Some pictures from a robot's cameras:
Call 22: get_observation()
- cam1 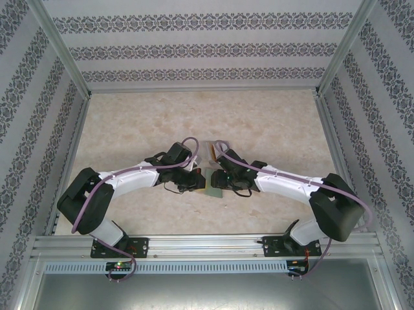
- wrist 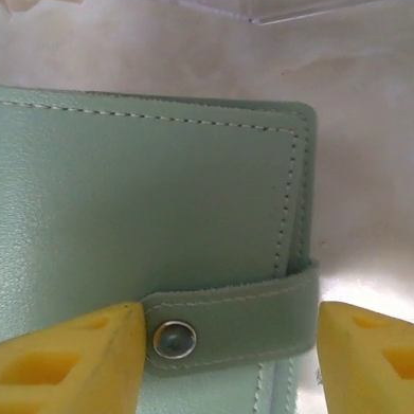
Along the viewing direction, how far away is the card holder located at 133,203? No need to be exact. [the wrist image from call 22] 9 cm
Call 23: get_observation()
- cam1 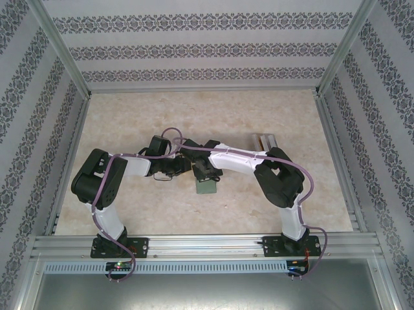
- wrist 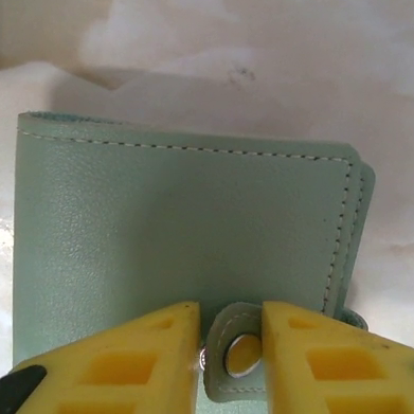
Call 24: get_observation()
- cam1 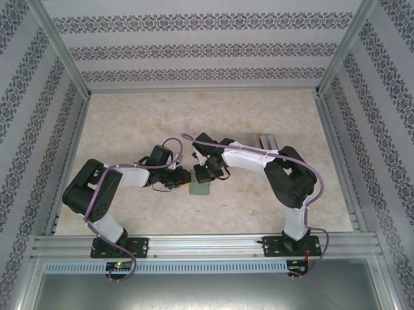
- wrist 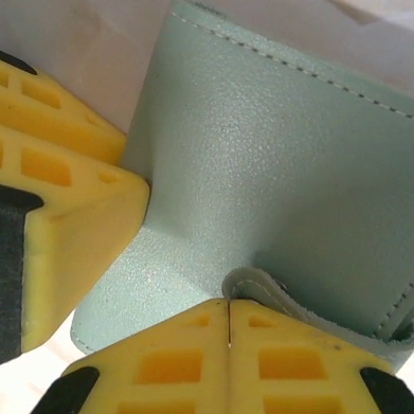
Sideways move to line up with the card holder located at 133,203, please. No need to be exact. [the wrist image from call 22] left: 2 cm
